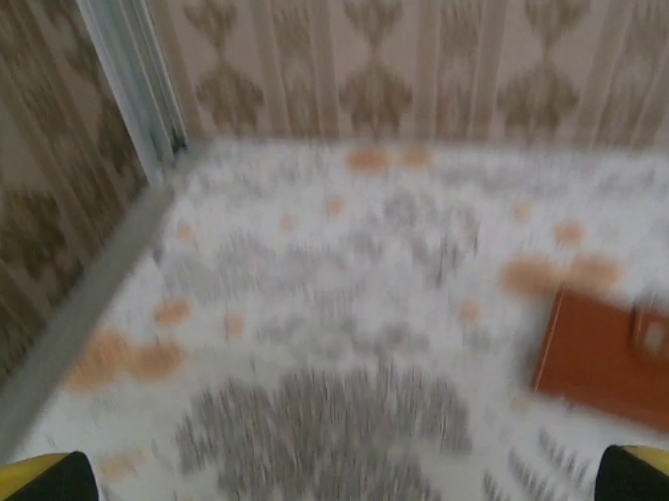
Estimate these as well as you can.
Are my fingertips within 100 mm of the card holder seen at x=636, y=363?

No.

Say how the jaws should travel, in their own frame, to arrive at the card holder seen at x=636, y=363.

155 mm right, 83 mm down, 154 mm forward.

